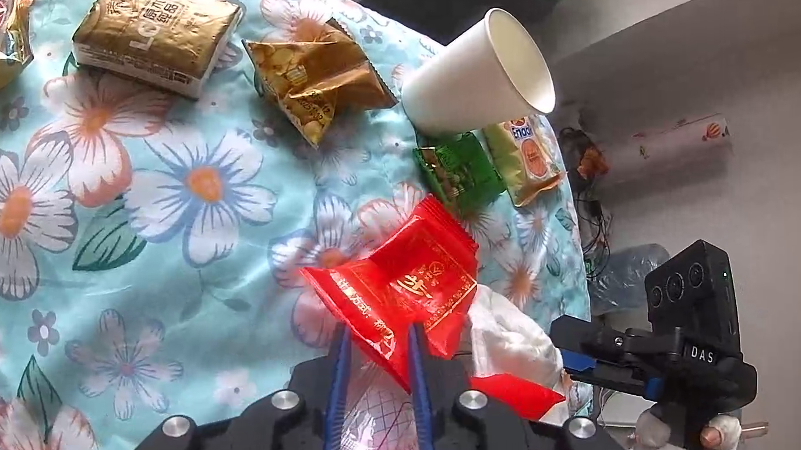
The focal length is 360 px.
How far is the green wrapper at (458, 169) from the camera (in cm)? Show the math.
Physical span ≈ 5.3 cm
Edges: (441, 138), (479, 208)
Span in pixels = √((479 - 441)² + (208 - 138)²) = 80 px
Depth = focal length × physical span / span in pixels = 360 × 5.3 / 80 = 23.9 cm
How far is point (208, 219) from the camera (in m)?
0.136
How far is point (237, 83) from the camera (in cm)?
15.9
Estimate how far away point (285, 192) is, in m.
0.160
